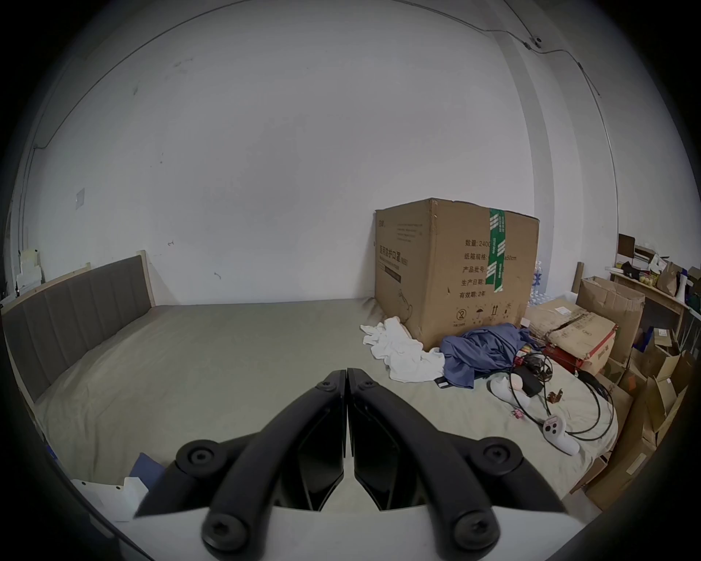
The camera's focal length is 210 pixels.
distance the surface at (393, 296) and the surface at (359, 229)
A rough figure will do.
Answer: As the crow flies, the surface at (393, 296) to the surface at (359, 229) is 442 mm.
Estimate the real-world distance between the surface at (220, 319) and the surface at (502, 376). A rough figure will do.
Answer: The real-world distance between the surface at (220, 319) and the surface at (502, 376) is approximately 1171 mm.
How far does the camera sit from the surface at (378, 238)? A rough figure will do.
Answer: From where the picture was taken, the surface at (378, 238) is about 1080 mm away.
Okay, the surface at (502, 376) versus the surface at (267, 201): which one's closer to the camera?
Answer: Of the surface at (267, 201) and the surface at (502, 376), the one nearer the lens is the surface at (502, 376).
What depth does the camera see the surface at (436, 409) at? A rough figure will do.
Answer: The surface at (436, 409) sits 410 mm from the camera.
